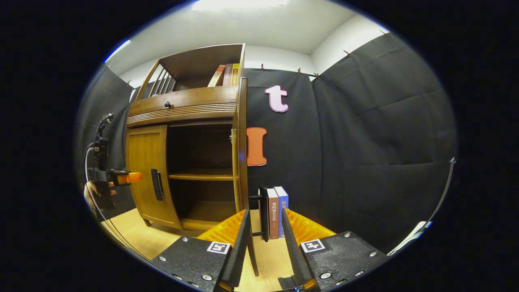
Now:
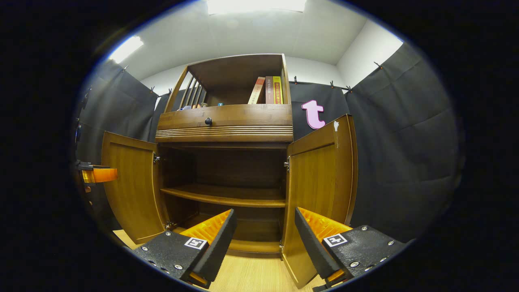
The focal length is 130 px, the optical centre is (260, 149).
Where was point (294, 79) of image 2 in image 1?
[261, 67]
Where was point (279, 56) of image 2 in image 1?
[240, 45]
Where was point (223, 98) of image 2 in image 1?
[189, 86]
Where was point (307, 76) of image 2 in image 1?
[278, 65]
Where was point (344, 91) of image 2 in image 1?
[311, 78]
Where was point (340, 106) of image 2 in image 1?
[306, 91]
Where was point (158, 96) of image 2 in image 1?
[133, 89]
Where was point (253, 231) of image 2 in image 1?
[219, 212]
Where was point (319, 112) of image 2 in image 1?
[283, 97]
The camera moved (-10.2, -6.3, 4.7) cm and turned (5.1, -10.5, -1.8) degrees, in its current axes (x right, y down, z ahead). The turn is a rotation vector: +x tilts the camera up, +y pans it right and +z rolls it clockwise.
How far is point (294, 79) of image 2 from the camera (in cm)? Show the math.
Match in image 1: (261, 67)
Lens distortion: too large to triangulate
Depth by eye ≈ 110.8 cm
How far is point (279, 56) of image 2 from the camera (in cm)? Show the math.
Match in image 1: (240, 45)
Lens distortion: too large to triangulate
Depth by eye ≈ 54.9 cm
